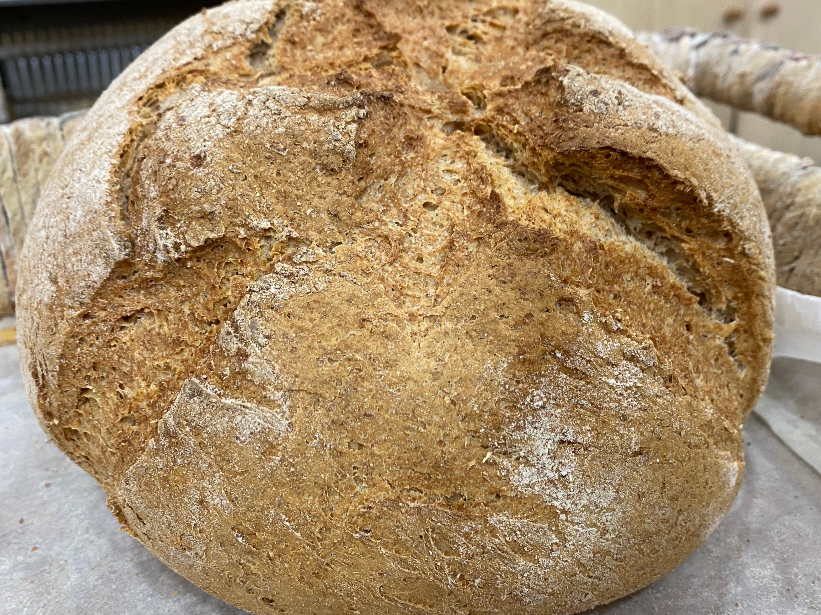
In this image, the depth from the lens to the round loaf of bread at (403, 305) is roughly 28 cm.
